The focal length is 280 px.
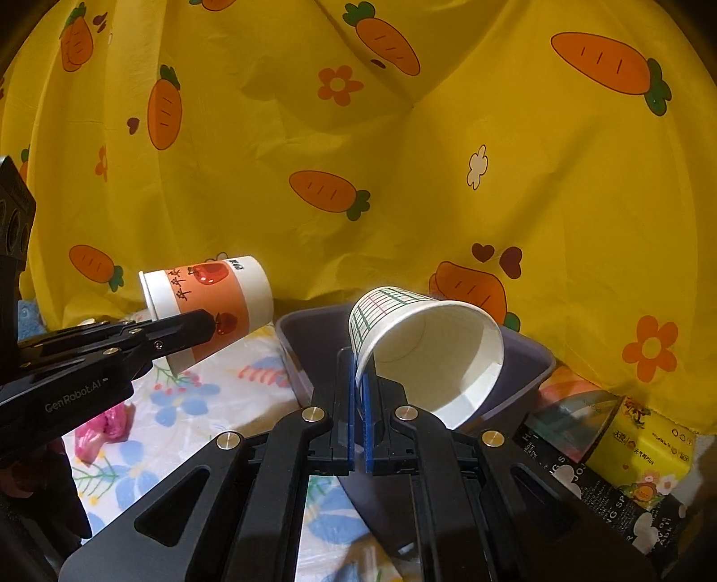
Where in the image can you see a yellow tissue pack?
[637, 447]

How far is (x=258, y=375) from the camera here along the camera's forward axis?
0.332m

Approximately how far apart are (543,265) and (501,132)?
19.8 centimetres

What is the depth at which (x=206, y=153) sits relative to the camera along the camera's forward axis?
0.404 meters

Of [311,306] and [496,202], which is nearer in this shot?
[496,202]

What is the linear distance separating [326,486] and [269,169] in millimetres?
525

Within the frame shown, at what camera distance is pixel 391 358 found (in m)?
0.163

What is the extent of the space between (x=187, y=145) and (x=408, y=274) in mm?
512

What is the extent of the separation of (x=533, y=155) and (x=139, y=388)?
62.9 cm

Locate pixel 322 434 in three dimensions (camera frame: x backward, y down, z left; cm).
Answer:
(-7.4, 4.2, 1.0)

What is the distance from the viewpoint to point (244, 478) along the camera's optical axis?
0.193 ft

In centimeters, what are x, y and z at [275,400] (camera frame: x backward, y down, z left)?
(-29.0, 12.2, 9.2)

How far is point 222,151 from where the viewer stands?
0.430 metres

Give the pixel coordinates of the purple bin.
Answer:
(296,353)

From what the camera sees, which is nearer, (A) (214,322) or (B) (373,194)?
(A) (214,322)

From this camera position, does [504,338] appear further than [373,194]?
No

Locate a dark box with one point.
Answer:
[583, 475]

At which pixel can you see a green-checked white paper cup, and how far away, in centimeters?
(426, 353), 15.5 centimeters

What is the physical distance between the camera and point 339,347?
14.26 inches

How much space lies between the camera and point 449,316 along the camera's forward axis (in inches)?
5.30

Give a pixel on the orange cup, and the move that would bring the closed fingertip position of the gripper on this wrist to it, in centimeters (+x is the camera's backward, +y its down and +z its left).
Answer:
(211,300), offset (-1.4, -3.3, 8.4)

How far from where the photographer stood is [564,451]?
0.761ft
